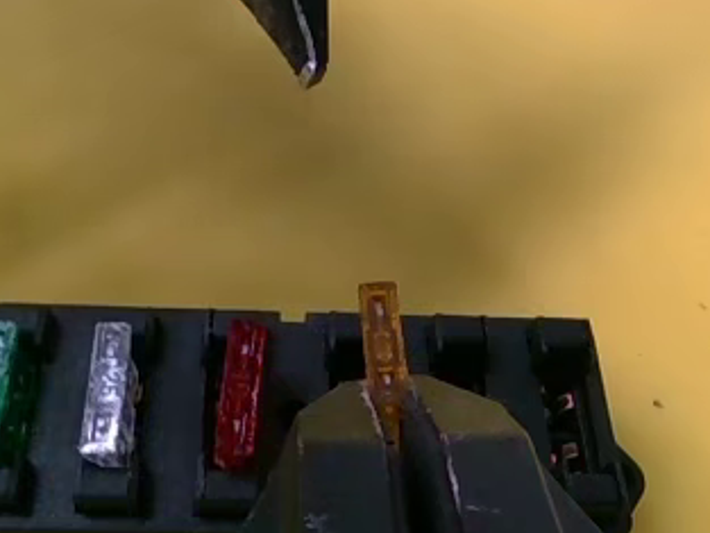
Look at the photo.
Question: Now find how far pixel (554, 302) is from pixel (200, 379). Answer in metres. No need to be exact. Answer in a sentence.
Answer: Measured in 3D, the distance from pixel (200, 379) to pixel (554, 302) is 0.07 m.

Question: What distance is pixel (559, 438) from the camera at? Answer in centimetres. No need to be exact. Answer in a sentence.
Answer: The estimated depth of pixel (559, 438) from the camera is 13 cm.

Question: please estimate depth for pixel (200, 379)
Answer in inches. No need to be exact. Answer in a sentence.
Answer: The range from the camera to pixel (200, 379) is 5 in.

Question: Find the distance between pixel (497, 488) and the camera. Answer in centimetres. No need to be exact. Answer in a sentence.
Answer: The distance from the camera to pixel (497, 488) is 7 cm.

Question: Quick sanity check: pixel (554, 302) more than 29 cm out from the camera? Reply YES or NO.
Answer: NO

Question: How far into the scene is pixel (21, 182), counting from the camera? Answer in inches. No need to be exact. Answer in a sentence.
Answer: From the viewpoint of this photo, pixel (21, 182) is 7 in away.

